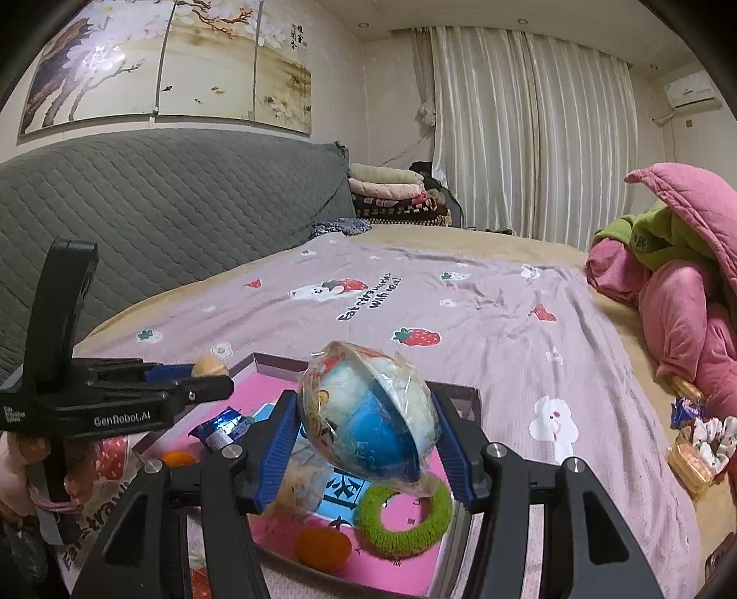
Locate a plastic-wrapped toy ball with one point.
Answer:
column 369, row 415
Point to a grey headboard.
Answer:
column 161, row 208
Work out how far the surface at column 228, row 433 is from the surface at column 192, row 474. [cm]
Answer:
19.6
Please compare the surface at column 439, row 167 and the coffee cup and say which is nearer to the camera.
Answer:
No coffee cup visible.
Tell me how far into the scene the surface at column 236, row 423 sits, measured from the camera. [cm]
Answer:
24.7
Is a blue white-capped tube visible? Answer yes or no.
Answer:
No.
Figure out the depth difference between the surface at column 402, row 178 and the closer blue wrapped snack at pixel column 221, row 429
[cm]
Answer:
147.9
